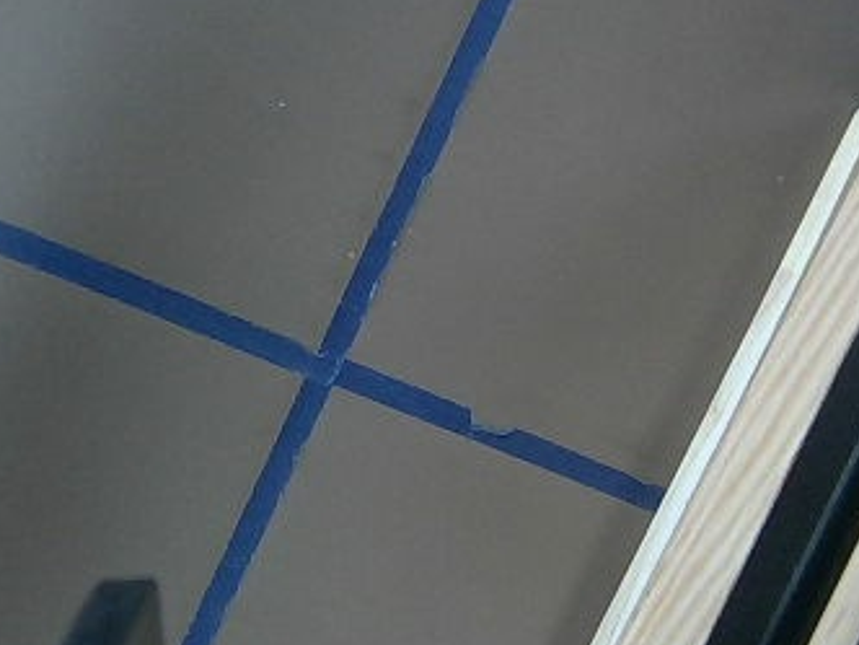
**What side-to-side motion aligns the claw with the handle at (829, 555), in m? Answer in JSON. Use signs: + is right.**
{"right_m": 0.046}

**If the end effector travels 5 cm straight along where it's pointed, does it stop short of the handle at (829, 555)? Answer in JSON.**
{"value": false}

